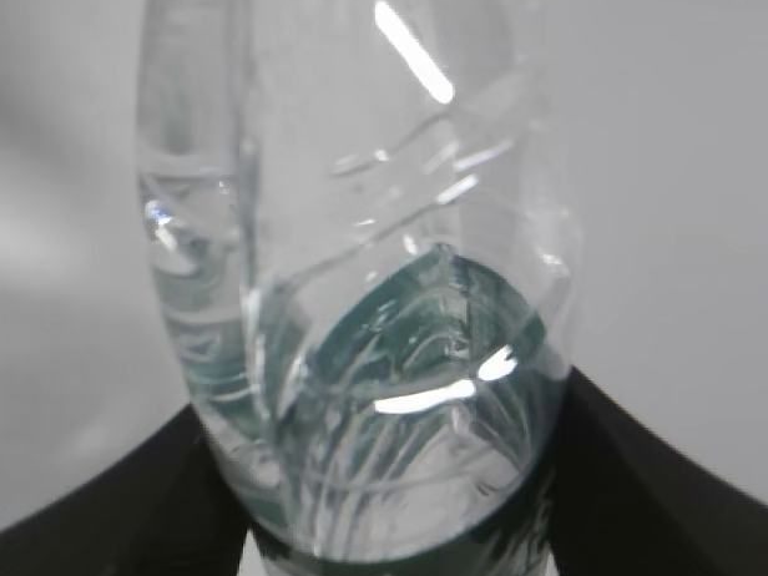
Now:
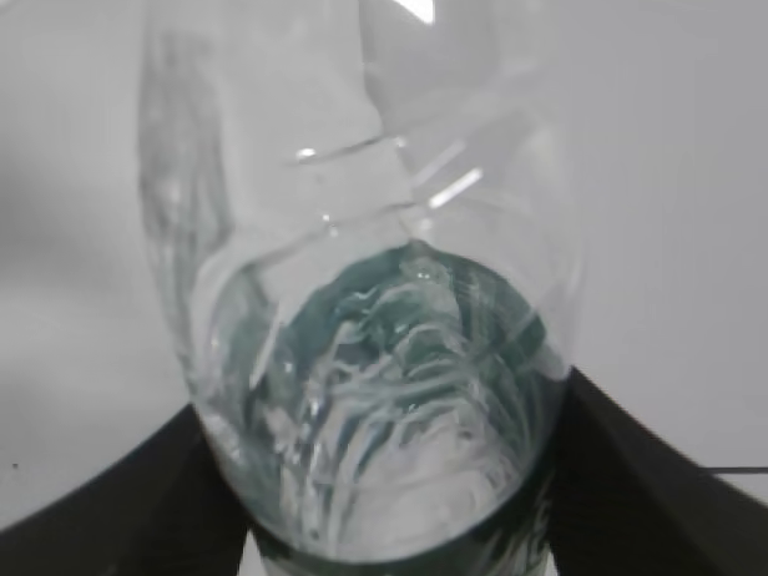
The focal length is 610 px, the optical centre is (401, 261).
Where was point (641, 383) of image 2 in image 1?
hidden
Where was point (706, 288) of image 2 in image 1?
[640, 361]
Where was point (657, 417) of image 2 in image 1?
hidden
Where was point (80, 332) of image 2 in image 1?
[53, 195]
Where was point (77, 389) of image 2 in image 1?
[31, 252]
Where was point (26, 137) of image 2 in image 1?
out of view
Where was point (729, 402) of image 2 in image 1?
hidden
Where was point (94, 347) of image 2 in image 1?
[61, 215]
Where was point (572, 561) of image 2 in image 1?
on the gripper
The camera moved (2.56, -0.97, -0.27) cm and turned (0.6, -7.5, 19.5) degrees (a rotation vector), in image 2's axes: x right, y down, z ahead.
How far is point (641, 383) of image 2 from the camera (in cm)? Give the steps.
Same point in image 1: hidden, so can't triangulate
Depth by eye ≈ 31.5 cm
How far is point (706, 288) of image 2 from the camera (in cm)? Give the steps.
Same point in image 1: (640, 361)
Lens distortion: small
Corrected for the turn = (640, 361) rotated by (-0.6, 7.5, -19.5) degrees = (759, 269)
Parallax in x = 759 − 706 = 53 px
Pixels from centre = 759 − 401 = 358 px
Depth = (focal length × move right − pixels from centre × move ahead) ÷ parallax = (610 × 2.56 − 358 × (-0.27)) ÷ 53 = (1561.6 − (-96.66)) ÷ 53 = 1658.26 ÷ 53 = 31.3 cm
